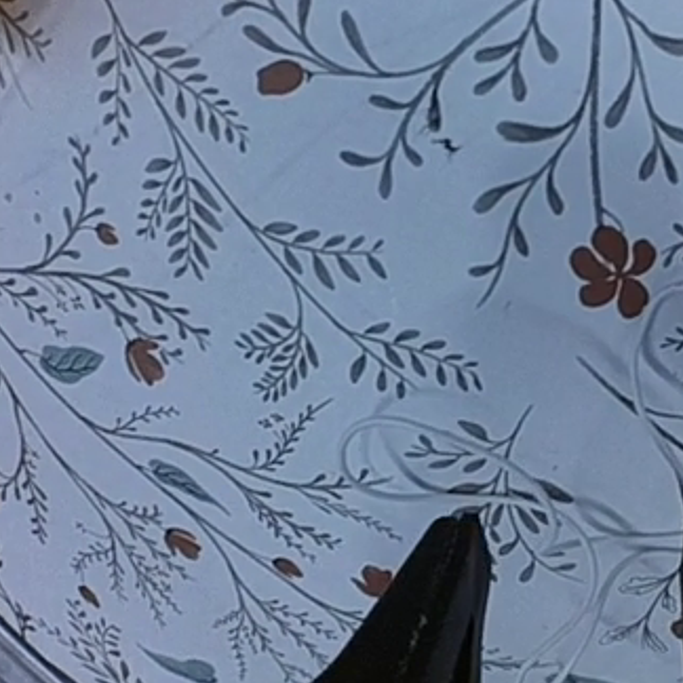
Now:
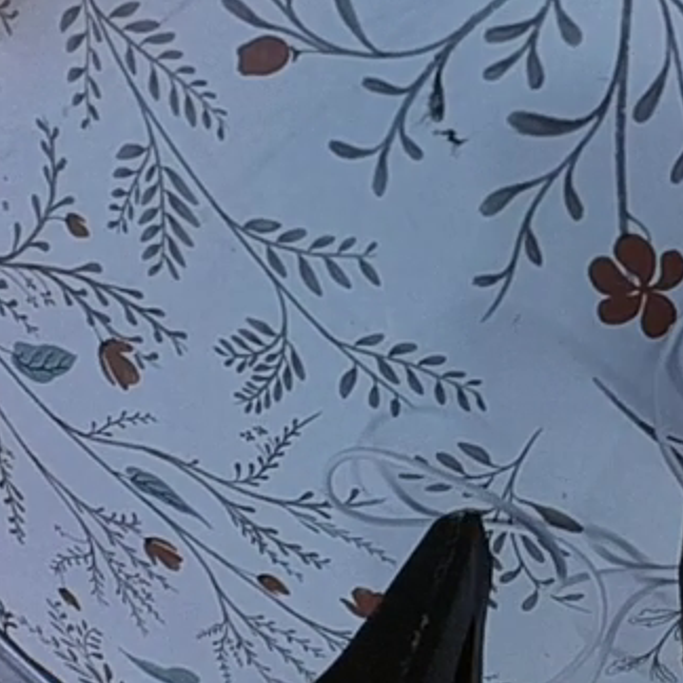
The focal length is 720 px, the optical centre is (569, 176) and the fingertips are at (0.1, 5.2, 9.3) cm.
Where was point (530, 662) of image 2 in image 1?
[529, 636]
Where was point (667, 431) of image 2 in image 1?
[645, 404]
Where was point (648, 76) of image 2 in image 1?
[616, 88]
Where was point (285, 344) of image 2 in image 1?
[301, 335]
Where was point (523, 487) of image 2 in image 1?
[518, 461]
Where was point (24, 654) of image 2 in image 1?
[41, 657]
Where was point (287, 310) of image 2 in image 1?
[303, 304]
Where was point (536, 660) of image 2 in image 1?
[535, 633]
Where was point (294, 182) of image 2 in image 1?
[308, 188]
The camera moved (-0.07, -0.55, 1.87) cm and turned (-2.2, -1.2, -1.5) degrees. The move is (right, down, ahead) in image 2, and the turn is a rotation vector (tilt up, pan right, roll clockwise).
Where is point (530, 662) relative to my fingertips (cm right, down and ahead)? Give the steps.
Match in image 1: (529, 636)
Lens distortion: too large to triangulate
Estimated depth ≈ 14.9 cm
Right of the camera ≈ -1.0 cm
Down from the camera ≈ 12.0 cm
Offset = (right, down, depth) - fingertips = (-1.0, 12.0, 14.9) - (0.1, 5.2, 9.3) = (-1.1, 6.8, 5.6) cm
Is that point where the fingertips would close? no
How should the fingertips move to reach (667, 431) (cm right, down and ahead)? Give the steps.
Match in image 1: (645, 404)
Lens distortion: significant, but it mostly cancels in the depth
With the camera's turn undone = (645, 404) rotated by (2.2, 1.2, 1.5) degrees = (654, 377)
Parallax in y = 377 - 431 = -54 px
Pixels from centre = 377 - 176 = 201 px
Depth = (focal length · move down - pixels from centre · move ahead) / parallax = (720 · (-0.55) - 201 · 1.87) / (-54) = (-396 - 375.87) / (-54) = -771.87 / (-54) = 14.3 cm
Right of the camera ≈ 2.0 cm
Down from the camera ≈ 5.3 cm
Offset = (right, down, depth) - fingertips = (2.0, 5.3, 14.3) - (0.1, 5.2, 9.3) = (1.9, 0.1, 5.0) cm
Is that point where the fingertips would close? no
